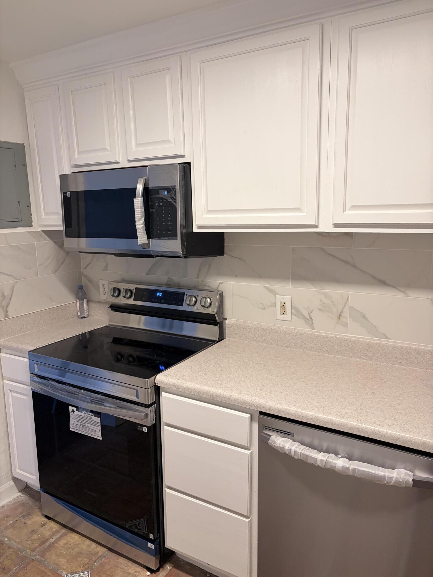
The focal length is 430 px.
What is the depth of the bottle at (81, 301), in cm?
276.0
